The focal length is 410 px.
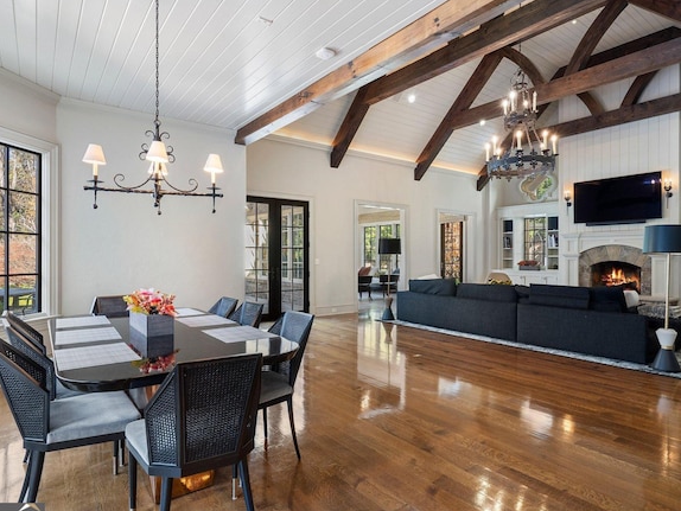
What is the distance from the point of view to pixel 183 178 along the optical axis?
18.1 ft

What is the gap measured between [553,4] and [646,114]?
502cm

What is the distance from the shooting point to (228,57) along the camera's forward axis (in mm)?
3697

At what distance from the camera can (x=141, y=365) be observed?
2.05 metres

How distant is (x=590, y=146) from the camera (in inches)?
341

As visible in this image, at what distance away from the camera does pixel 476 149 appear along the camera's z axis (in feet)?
35.0

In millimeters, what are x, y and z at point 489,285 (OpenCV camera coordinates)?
(2300, 453, 6320)

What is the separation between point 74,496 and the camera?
2.23 meters

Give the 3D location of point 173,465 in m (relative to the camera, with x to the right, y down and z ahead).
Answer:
(-0.70, 0.88, 1.72)

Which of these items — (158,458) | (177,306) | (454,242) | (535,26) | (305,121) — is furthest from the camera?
(454,242)

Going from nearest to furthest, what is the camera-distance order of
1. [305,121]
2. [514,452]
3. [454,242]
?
[514,452], [305,121], [454,242]

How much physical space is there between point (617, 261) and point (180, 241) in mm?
8419

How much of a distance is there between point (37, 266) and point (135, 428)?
3483 mm

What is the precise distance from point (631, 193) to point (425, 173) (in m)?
4.22

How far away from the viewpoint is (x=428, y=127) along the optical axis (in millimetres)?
9092

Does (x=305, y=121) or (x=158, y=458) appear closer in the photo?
(x=158, y=458)

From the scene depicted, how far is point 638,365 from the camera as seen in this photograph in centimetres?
459

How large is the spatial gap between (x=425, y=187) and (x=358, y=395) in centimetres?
724

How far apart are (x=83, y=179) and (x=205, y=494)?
403 centimetres

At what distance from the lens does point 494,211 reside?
37.7 feet

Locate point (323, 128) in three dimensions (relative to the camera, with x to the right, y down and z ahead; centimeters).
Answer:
(-33, -246, 781)

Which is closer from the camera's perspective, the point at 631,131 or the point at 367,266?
the point at 631,131

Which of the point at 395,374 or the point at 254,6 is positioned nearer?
the point at 254,6
